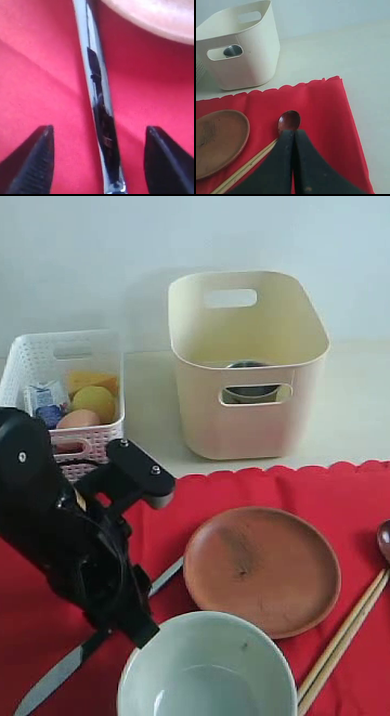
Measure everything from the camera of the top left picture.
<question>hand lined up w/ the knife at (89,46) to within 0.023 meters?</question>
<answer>No</answer>
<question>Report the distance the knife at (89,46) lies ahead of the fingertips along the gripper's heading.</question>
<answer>Roughly 0.8 inches ahead of the tips.</answer>
